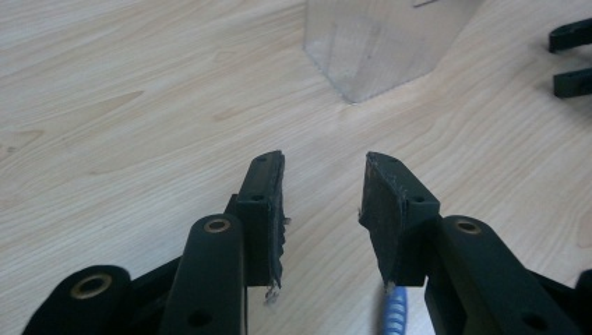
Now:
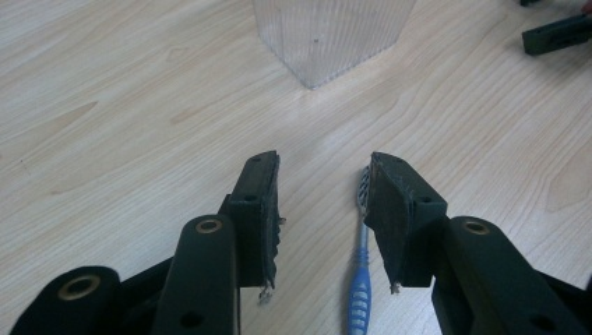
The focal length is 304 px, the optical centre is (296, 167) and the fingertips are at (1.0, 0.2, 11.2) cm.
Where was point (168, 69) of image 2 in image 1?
[214, 69]
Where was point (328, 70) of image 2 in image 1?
[369, 88]
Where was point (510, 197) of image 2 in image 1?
[541, 228]
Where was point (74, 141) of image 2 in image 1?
[118, 126]
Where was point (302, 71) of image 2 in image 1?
[344, 87]
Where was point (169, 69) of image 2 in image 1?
[216, 69]
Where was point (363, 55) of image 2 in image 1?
[402, 78]
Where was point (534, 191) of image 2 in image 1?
[564, 226]
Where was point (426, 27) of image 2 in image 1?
[461, 60]
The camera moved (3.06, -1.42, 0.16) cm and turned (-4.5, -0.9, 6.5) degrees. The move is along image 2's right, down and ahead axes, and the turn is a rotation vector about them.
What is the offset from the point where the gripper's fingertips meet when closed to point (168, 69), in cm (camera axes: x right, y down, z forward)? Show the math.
Same point in image 1: (214, 69)
Lens distortion: small
With the camera's turn undone = (214, 69) rotated by (4.5, 0.9, -6.5) degrees = (205, 52)
Shift in x = 205 - 168 = 37 px
Pixels from centre = 205 - 296 = -91 px
Depth = (focal length * move right - pixels from centre * move ahead) / shift = (304 * 3.06 - (-91) * 0.16) / 37 = (930.24 - (-14.56)) / 37 = 944.8 / 37 = 25.5 cm
Right of the camera = (x - centre x) * depth / focal length = (168 - 296) * 25.5 / 304 = -10.7 cm
Down from the camera = (y - centre y) * depth / focal length = (69 - 167) * 25.5 / 304 = -8.2 cm
Offset = (right, down, depth) - fingertips = (-10.7, -8.2, 25.5) - (1.0, 0.2, 11.2) = (-11.7, -8.4, 14.3) cm
Would closing now pinch that exact spot? no
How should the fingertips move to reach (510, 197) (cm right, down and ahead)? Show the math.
Same point in image 1: (541, 228)
Lens distortion: small
With the camera's turn undone = (541, 228) rotated by (4.5, 0.9, -6.5) degrees = (551, 176)
Shift in x = 551 - 510 = 41 px
Pixels from centre = 551 - 296 = 255 px
Depth = (focal length * move right - pixels from centre * move ahead) / shift = (304 * 3.06 - 255 * 0.16) / 41 = (930.24 - 40.8) / 41 = 889.44 / 41 = 21.7 cm
Right of the camera: about 15.5 cm
Down from the camera: about 2.1 cm
Offset = (right, down, depth) - fingertips = (15.5, 2.1, 21.7) - (1.0, 0.2, 11.2) = (14.5, 1.9, 10.5) cm
Would closing now pinch that exact spot? no
